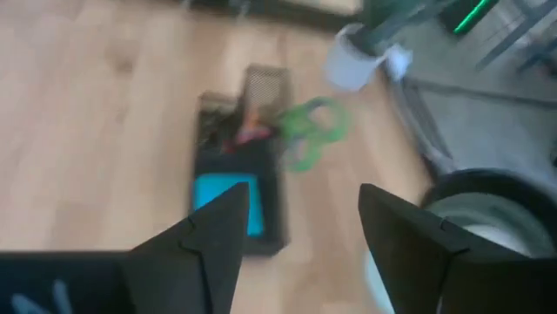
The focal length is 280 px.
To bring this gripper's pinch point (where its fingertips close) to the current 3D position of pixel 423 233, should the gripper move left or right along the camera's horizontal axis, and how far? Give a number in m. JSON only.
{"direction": "right", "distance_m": 0.025}

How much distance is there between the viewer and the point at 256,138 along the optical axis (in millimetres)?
370

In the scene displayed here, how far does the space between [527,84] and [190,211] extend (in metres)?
3.68

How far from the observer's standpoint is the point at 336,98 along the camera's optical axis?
520mm

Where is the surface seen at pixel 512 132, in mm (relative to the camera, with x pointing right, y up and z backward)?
(1883, 202, -2257)

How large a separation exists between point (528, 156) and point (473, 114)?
19.60 inches

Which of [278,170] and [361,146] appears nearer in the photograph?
[278,170]

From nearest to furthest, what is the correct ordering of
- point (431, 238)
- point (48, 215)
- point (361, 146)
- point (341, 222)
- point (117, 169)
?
1. point (431, 238)
2. point (48, 215)
3. point (117, 169)
4. point (341, 222)
5. point (361, 146)

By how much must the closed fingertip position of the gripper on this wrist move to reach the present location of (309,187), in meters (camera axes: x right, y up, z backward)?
(0.034, -0.024, -0.290)

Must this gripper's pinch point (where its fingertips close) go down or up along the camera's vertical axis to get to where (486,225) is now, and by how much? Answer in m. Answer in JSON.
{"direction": "down", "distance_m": 0.043}

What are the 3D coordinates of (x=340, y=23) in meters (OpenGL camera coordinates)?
(0.140, 0.295, -0.627)

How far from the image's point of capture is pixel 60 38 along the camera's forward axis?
0.41m

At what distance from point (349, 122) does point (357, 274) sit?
25.2cm

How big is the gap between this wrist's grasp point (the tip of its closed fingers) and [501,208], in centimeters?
24.3

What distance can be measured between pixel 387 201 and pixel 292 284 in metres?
0.26

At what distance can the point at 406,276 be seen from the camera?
76 mm

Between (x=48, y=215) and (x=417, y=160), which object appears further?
(x=417, y=160)

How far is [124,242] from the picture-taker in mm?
292

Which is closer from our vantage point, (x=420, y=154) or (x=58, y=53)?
(x=58, y=53)

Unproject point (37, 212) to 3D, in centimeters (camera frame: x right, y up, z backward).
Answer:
(-24.3, -5.6, -28.4)

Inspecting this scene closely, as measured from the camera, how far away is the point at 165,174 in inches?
13.63

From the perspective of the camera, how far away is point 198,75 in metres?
0.45

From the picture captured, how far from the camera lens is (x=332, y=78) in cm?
53.4

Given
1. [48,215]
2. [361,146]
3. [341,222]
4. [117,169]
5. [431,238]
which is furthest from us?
[361,146]

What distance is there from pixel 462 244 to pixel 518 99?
3362 mm

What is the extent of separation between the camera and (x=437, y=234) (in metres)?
0.07

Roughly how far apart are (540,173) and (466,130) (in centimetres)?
63.1
